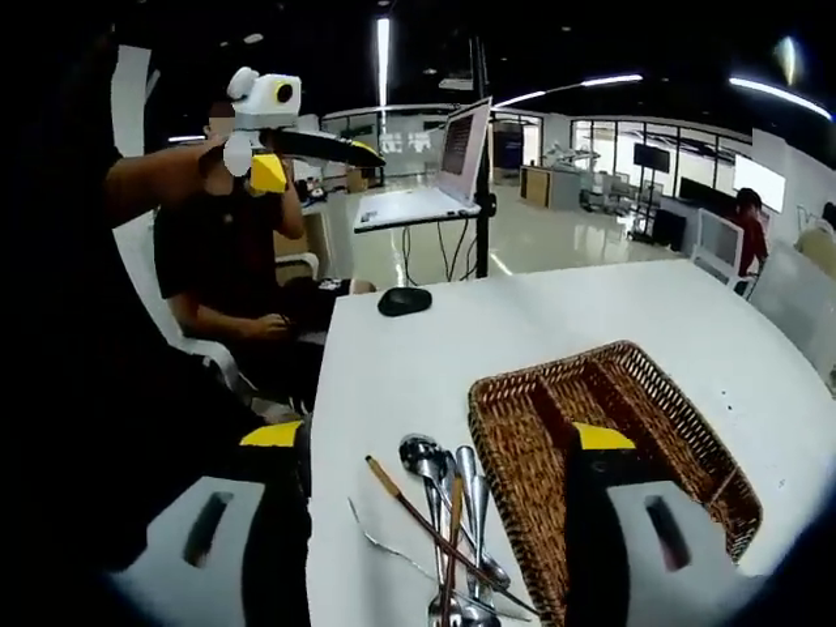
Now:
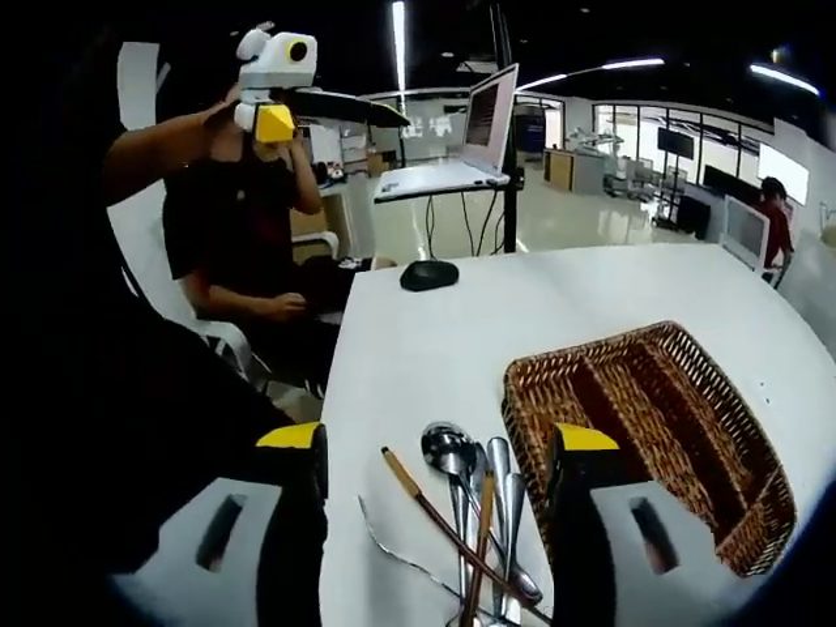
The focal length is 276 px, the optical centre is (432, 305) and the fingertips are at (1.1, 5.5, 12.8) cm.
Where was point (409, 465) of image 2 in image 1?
[390, 470]
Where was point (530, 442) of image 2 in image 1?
[490, 448]
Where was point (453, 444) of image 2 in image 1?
[427, 452]
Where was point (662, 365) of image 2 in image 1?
[615, 381]
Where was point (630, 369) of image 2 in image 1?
[587, 384]
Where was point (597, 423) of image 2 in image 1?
[557, 432]
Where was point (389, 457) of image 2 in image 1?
[373, 464]
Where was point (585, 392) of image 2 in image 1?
[543, 406]
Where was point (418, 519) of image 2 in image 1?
[400, 515]
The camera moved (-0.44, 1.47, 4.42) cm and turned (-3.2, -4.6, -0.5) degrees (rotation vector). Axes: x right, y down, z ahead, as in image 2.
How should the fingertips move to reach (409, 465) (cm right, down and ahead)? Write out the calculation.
Match in image 1: (390, 470)
Lens distortion: too large to triangulate
Depth by eye: about 21.7 cm
Right of the camera: about -2.0 cm
Down from the camera: about 14.4 cm
From the fingertips = (right, down, depth) - fingertips = (-2.0, 14.4, 21.7) - (1.1, 5.5, 12.8) = (-3.1, 8.9, 8.9) cm
If I closed now, would that point be between the fingertips? no
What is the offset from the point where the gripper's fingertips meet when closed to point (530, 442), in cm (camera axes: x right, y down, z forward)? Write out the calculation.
Match in image 1: (490, 448)
Lens distortion: too large to triangulate
Depth by eye: about 18.0 cm
Right of the camera: about 7.4 cm
Down from the camera: about 10.3 cm
From the fingertips = (right, down, depth) - fingertips = (7.4, 10.3, 18.0) - (1.1, 5.5, 12.8) = (6.3, 4.8, 5.2) cm
If I closed now, would that point be between the fingertips? no
